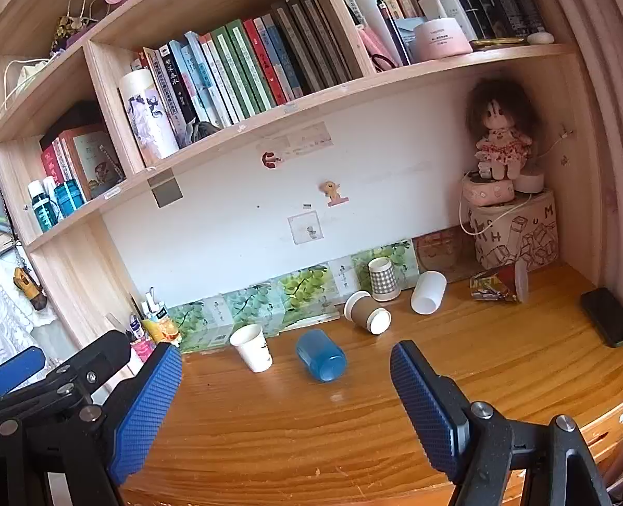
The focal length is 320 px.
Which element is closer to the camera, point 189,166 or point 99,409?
point 99,409

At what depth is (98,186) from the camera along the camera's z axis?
25.18 inches

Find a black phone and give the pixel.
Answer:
[609,317]

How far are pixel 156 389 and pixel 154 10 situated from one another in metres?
0.589

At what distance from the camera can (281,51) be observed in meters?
0.498

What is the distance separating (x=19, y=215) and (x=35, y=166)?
0.498 ft

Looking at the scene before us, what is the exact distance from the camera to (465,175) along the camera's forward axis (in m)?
0.663

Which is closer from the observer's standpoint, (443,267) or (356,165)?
(356,165)

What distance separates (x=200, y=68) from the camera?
0.495m

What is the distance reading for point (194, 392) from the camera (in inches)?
24.76

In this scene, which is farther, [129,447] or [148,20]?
[148,20]

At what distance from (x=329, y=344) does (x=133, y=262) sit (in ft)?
2.085

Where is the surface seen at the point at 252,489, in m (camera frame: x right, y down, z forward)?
(-0.078, 0.340, 0.364)

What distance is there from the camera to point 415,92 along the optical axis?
63.1cm

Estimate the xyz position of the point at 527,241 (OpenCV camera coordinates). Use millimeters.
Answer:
(469, -27, 583)

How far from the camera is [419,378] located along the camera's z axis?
8.9cm

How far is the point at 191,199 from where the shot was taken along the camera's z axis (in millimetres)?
763

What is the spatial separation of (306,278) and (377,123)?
0.417 m
